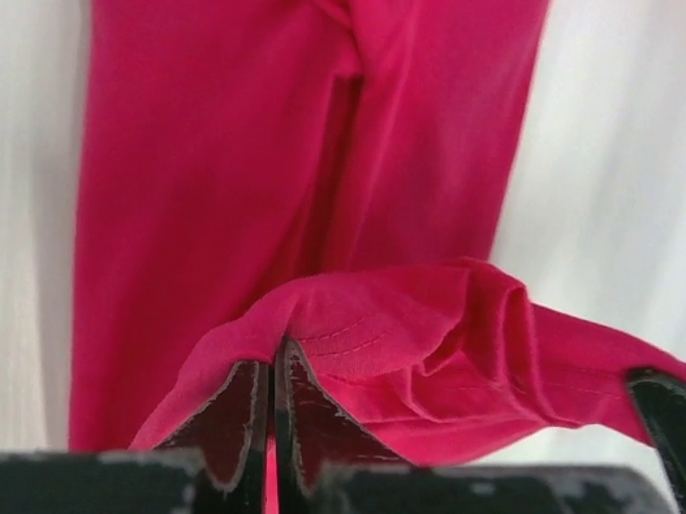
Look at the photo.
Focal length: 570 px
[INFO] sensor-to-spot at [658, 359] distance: 0.207 m
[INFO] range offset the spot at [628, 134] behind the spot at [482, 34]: 0.090 m
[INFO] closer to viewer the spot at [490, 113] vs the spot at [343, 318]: the spot at [343, 318]
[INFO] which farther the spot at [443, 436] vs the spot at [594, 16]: the spot at [594, 16]
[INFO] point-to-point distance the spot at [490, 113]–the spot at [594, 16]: 0.078 m
